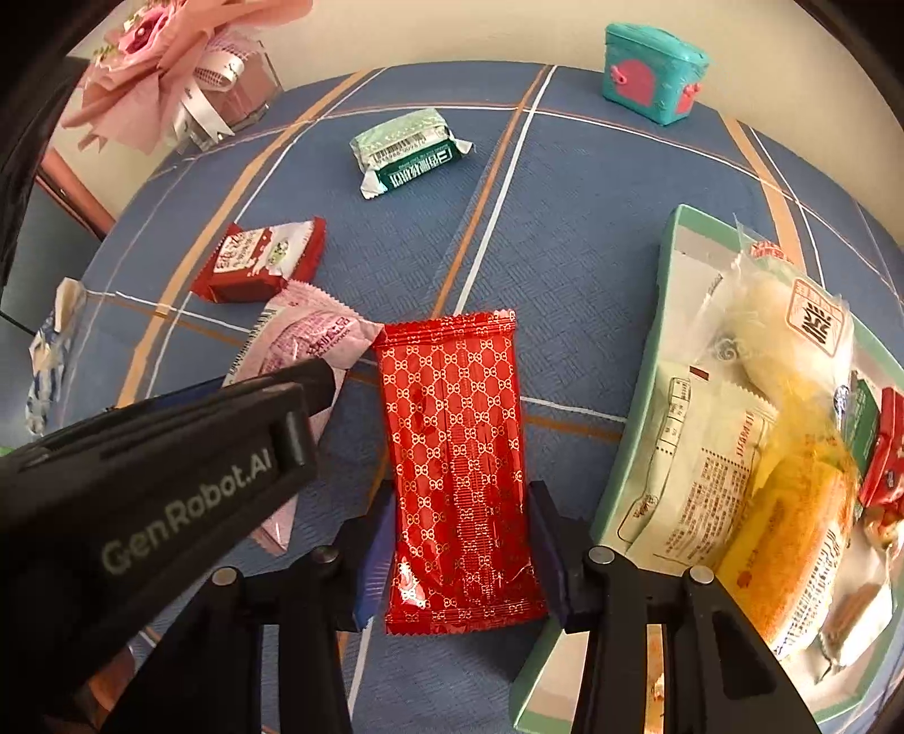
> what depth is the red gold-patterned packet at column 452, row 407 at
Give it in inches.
4.7
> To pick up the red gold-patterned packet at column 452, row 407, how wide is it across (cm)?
4.4
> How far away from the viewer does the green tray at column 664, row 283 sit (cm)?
11.9
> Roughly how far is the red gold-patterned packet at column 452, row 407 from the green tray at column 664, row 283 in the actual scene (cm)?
10.0
